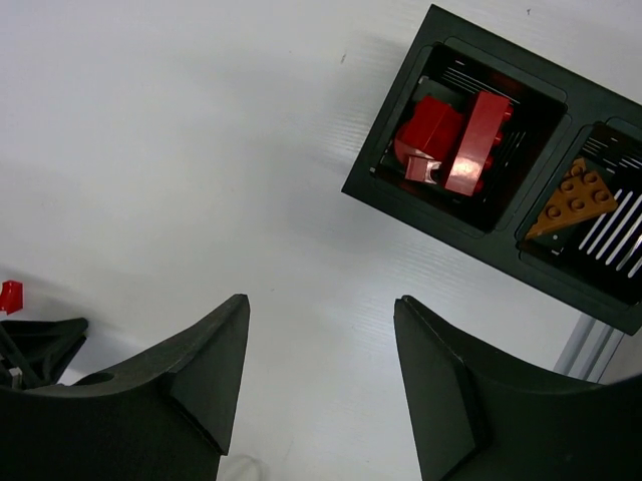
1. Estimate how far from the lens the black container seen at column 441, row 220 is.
About 8.8 inches.
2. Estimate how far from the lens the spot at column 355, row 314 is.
About 15.2 inches.
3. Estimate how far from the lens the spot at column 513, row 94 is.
About 8.8 inches.
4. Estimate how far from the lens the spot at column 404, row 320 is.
About 5.2 inches.
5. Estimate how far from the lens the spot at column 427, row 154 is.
About 10.3 inches.
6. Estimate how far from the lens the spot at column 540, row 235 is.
About 12.4 inches.
